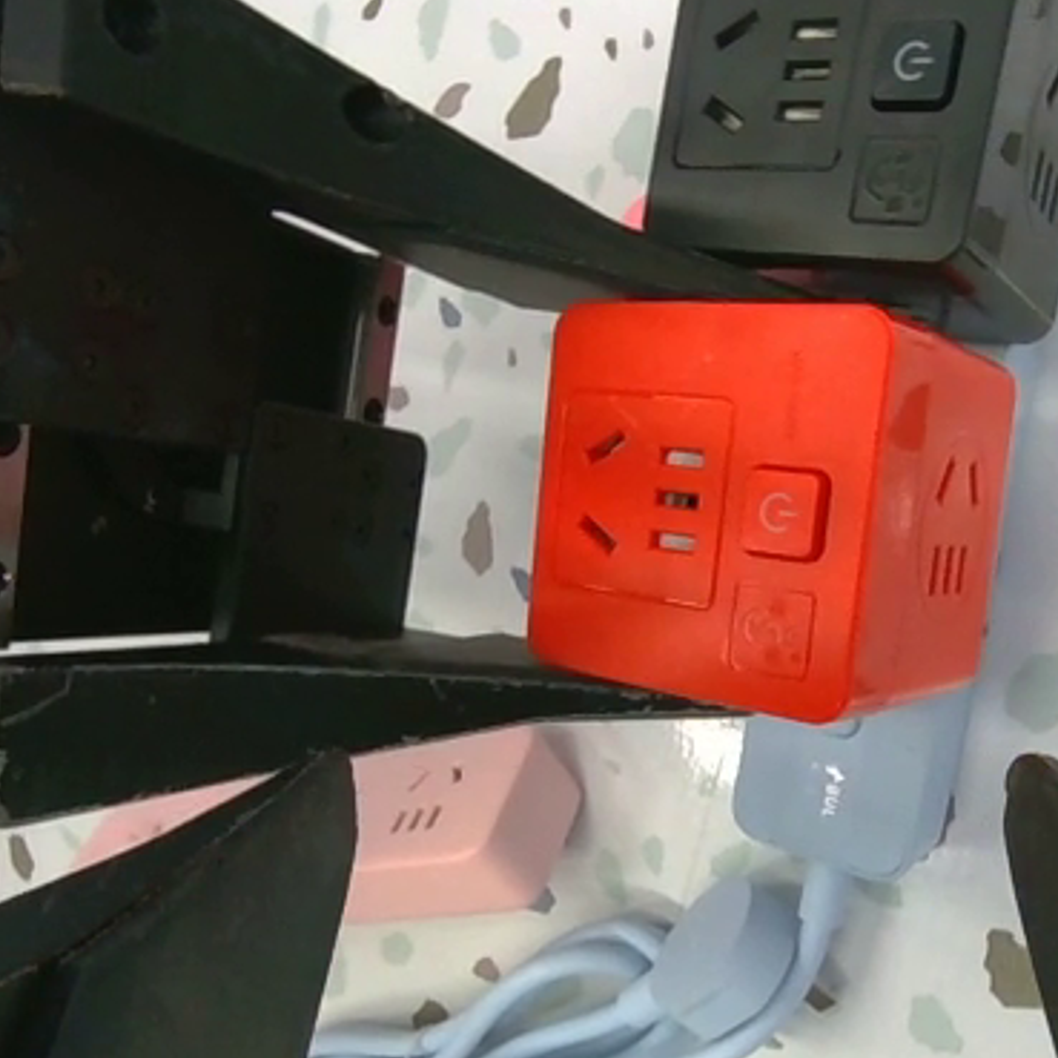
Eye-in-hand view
Question: Which way should the red cube socket at pixel (769, 503) be pushed to move it toward the middle of the photo, right or left?
Answer: Left.

Question: Sweeping sideways from the photo's centre, which direction gets you to the edge without ever passing the black cube socket at pixel (878, 127), left or right?
Answer: Left.

